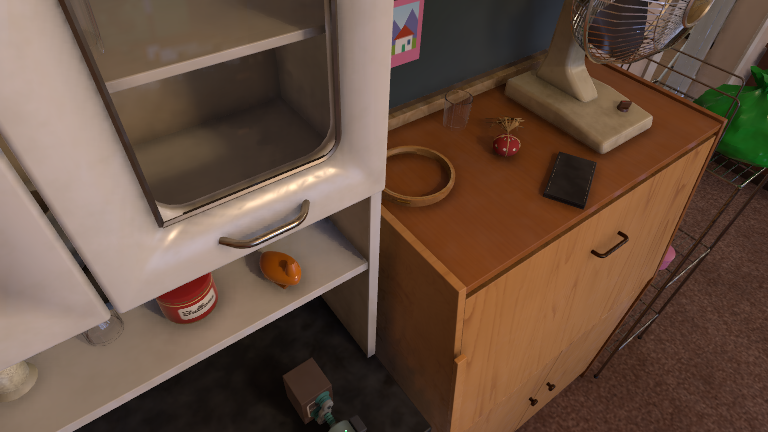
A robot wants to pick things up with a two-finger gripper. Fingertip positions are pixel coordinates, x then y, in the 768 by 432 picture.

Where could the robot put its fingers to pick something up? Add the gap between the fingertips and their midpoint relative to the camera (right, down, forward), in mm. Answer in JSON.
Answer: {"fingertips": [[548, 174], [592, 187]], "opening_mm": 90, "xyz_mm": [388, -73, 1003]}

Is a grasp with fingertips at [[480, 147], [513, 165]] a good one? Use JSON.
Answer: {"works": false, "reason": "misses"}

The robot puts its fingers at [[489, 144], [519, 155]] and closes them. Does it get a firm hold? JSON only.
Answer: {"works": true}

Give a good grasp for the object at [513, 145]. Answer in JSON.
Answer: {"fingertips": [[489, 142], [520, 155]]}

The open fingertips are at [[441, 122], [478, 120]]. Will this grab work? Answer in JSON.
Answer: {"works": false, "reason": "slips"}

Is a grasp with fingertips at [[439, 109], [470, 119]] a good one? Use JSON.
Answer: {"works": true}

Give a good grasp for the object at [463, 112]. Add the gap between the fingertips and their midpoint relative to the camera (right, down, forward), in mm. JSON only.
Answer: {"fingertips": [[438, 112], [475, 116]], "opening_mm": 83, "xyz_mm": [165, -230, 1091]}

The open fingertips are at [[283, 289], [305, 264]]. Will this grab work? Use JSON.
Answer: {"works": true}

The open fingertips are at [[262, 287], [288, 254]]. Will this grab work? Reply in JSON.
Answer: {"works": true}

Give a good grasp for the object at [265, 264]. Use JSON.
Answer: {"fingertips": [[254, 271], [303, 272]]}

